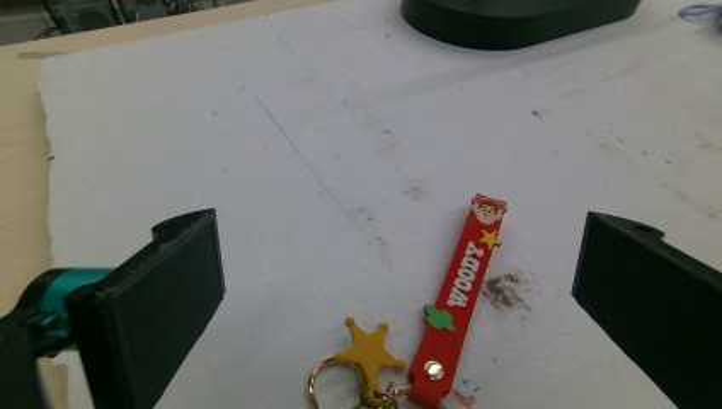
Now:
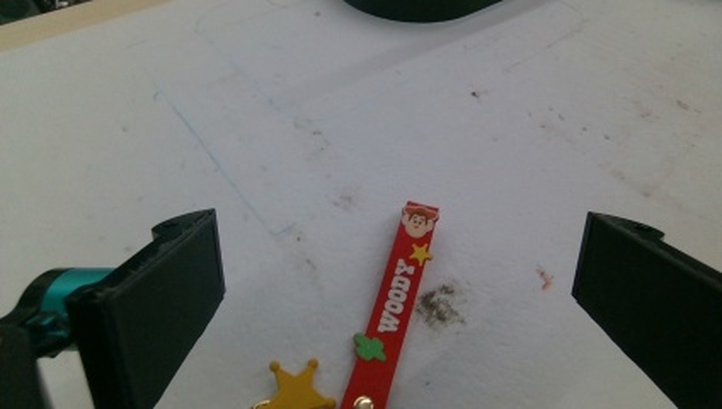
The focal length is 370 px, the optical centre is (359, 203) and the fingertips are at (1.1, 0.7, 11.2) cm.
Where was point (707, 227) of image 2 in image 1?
out of view
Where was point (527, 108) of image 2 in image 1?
[586, 129]
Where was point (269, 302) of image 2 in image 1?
[342, 270]
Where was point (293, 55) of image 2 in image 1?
[366, 67]
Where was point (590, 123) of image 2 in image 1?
[650, 148]
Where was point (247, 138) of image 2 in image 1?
[323, 130]
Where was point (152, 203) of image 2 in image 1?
[236, 175]
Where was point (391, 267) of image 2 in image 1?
[461, 249]
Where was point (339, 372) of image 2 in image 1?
[408, 339]
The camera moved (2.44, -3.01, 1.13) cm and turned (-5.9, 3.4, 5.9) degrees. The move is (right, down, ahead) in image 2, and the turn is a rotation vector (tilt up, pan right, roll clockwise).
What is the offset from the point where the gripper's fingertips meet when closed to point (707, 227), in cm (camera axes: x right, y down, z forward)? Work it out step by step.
In image 1: out of view, so can't triangulate
Depth by eye ≈ 19.8 cm
Right of the camera ≈ 18.8 cm
Down from the camera ≈ 1.3 cm
From the fingertips = (right, down, depth) - fingertips = (18.8, 1.3, 19.8) - (1.1, 0.7, 11.2) = (17.7, 0.6, 8.6) cm
Would closing now pinch that exact spot? no
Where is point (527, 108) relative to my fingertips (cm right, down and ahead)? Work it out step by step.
In image 1: (586, 129)
Lens distortion: small
With the camera's turn undone = (586, 129) rotated by (5.9, -3.4, -5.9) degrees = (552, 70)
Parallax in y = 70 - 108 = -38 px
Pixels from centre = 70 - 203 = -133 px
Depth = (focal length · move down - pixels from centre · move ahead) / parallax = (370 · (-3.01) - (-133) · 1.13) / (-38) = (-1113.7 - (-150.29)) / (-38) = -963.41 / (-38) = 25.4 cm
Right of the camera ≈ 11.6 cm
Down from the camera ≈ -6.6 cm
From the fingertips = (right, down, depth) - fingertips = (11.6, -6.6, 25.4) - (1.1, 0.7, 11.2) = (10.5, -7.3, 14.2) cm
Would closing now pinch that exact spot? no
